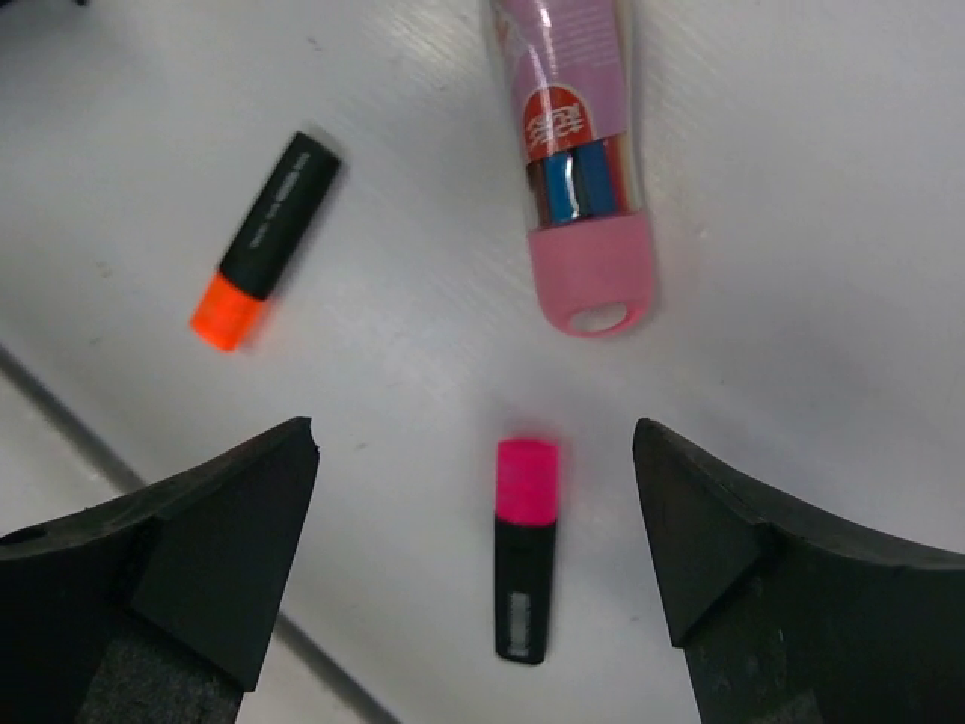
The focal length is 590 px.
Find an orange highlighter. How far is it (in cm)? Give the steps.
Pixel: (263, 248)
Edges: (209, 342), (320, 145)
Size in pixels = sqrt((320 - 209)**2 + (342 - 145)**2) = 226 px
Actual size ~ 10.4 cm
Distance = focal length * actual size / size in pixels = 590 * 10.4 / 226 = 27.2 cm
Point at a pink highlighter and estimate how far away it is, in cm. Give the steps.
Pixel: (528, 463)
Edges: (495, 550), (554, 552)
Size in pixels = sqrt((554 - 495)**2 + (552 - 550)**2) = 59 px
Actual size ~ 2.5 cm
Distance = focal length * actual size / size in pixels = 590 * 2.5 / 59 = 25.0 cm
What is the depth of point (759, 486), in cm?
9.9
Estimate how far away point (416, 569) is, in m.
0.283
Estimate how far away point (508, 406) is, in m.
0.255
